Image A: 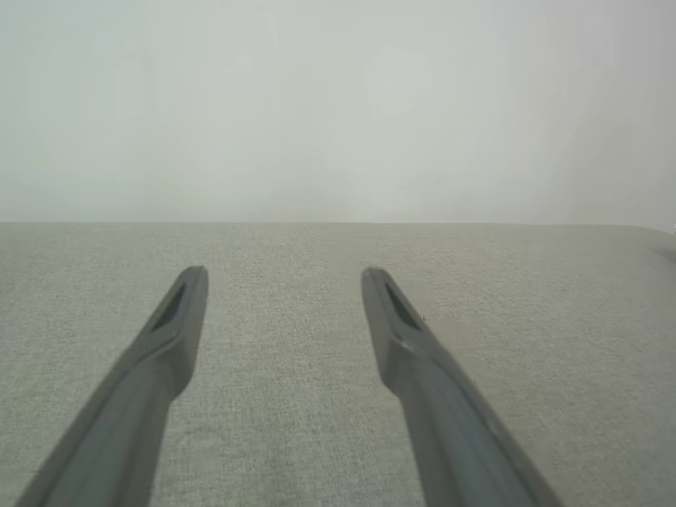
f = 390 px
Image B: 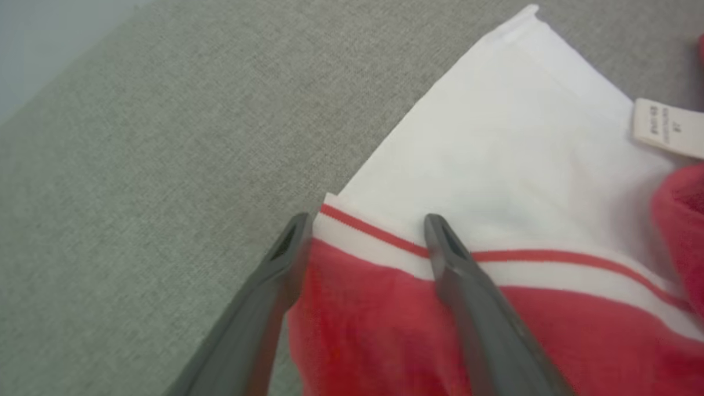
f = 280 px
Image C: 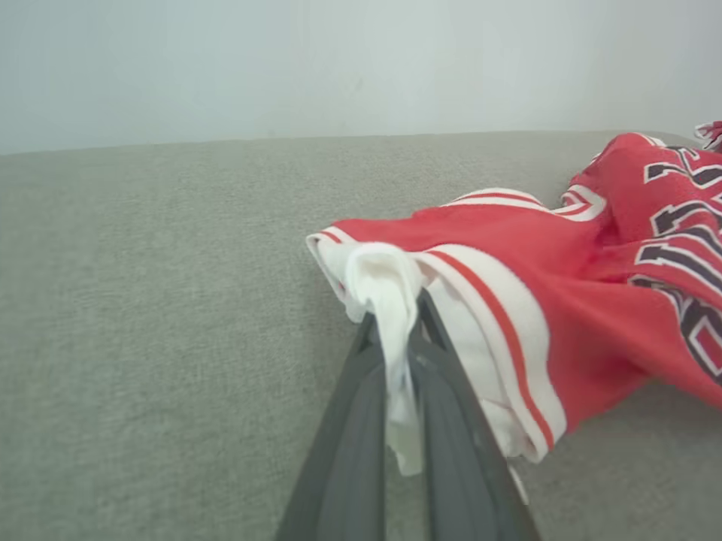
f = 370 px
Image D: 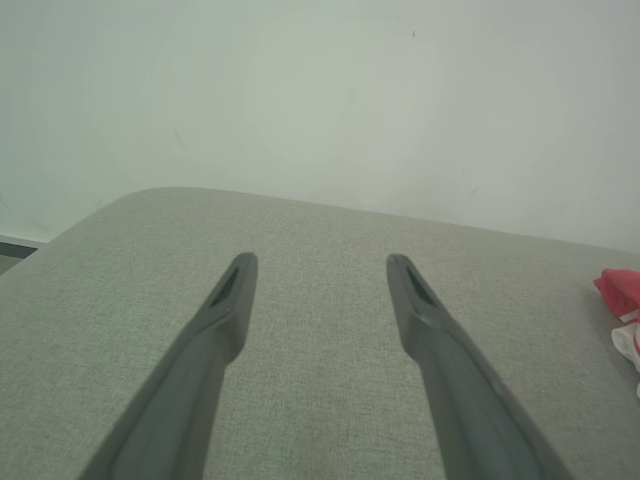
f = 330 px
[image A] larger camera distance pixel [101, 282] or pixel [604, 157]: Pixel [604, 157].
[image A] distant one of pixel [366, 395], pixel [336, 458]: Pixel [366, 395].
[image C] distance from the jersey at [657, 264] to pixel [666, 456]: 8.4 cm.
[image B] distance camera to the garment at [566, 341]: 8.5 cm.
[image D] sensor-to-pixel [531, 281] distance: 34.7 cm.
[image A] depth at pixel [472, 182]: 67.7 cm.
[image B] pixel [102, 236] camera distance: 11.0 cm.
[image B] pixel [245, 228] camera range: 10.9 cm.
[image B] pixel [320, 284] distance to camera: 10.1 cm.
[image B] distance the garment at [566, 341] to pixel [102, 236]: 17.7 cm.
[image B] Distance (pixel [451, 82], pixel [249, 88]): 9.4 cm.
